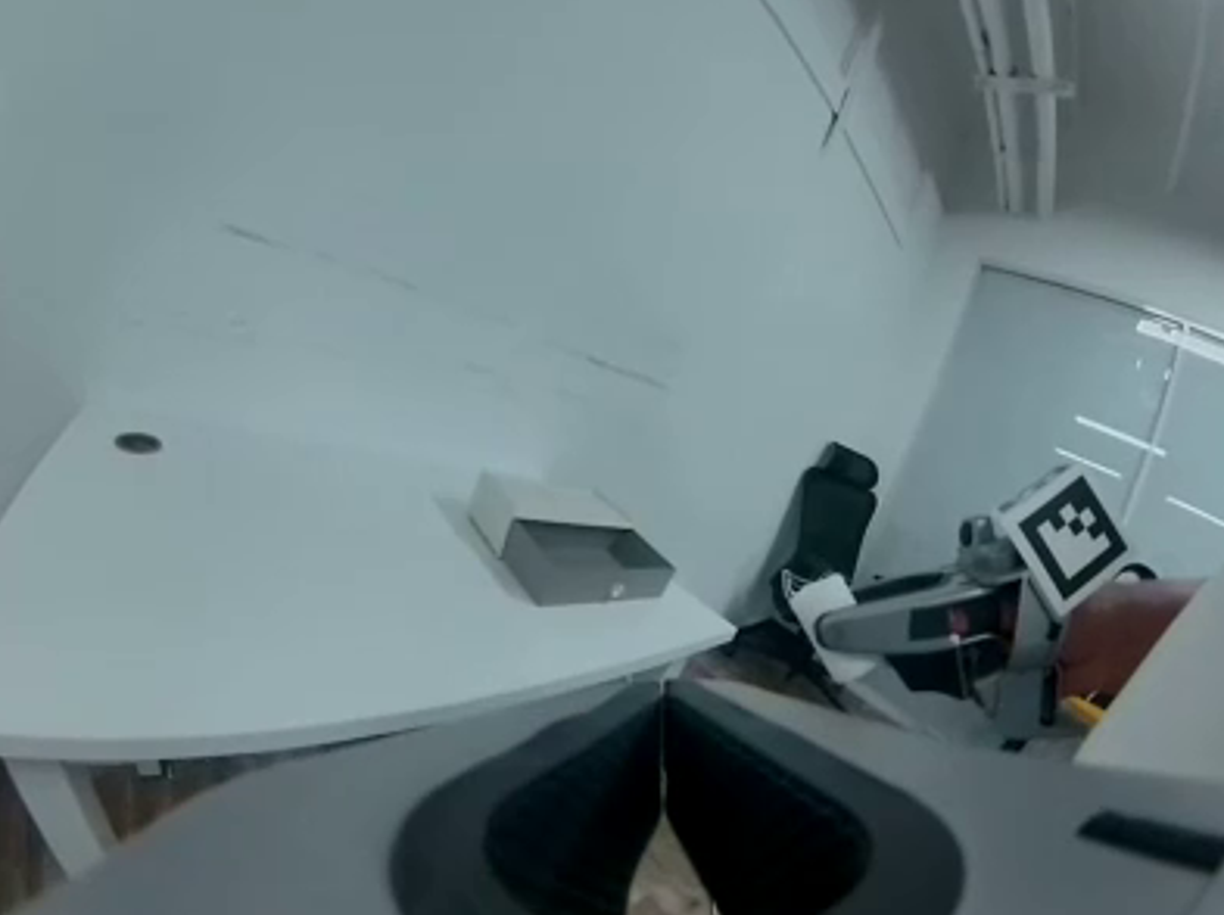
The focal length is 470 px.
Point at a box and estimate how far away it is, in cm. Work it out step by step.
Position in the image: (562, 539)
Opposite edges: (479, 531), (672, 567)
Apparent span = sqrt((672 - 479)^2 + (567 - 531)^2) = 196 px
Physical span: about 29.3 cm
Depth = focal length * physical span / apparent span = 470 * 29.3 / 196 = 70.3 cm
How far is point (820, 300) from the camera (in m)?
1.62
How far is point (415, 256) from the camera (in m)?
0.70
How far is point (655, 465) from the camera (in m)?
1.32
